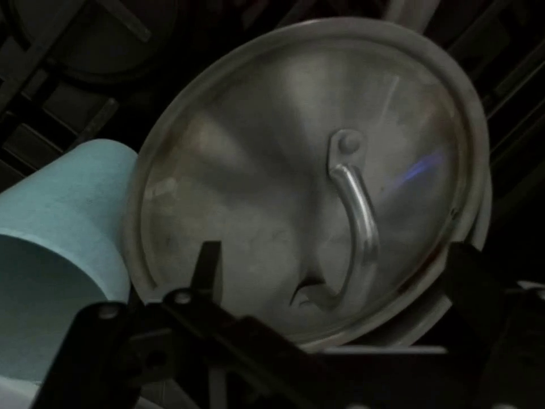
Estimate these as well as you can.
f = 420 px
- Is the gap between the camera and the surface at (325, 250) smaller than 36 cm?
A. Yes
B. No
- A
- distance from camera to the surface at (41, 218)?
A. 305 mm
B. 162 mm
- B
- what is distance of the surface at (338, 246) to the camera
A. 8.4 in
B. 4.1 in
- A
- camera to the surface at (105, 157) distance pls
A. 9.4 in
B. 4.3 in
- A
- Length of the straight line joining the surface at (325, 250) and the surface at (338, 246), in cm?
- 0.7 cm
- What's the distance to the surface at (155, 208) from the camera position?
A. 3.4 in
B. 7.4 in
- B
